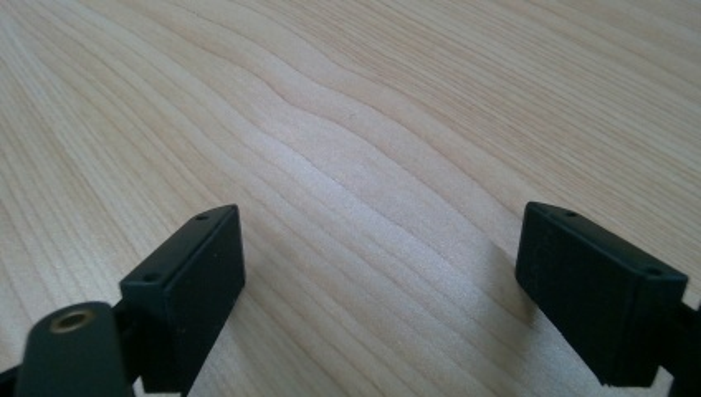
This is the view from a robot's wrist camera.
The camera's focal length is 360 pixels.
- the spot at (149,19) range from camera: 15.8 cm
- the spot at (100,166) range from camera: 12.0 cm
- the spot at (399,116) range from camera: 13.1 cm
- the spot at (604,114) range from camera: 13.2 cm
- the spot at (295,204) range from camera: 11.3 cm
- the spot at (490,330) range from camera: 9.5 cm
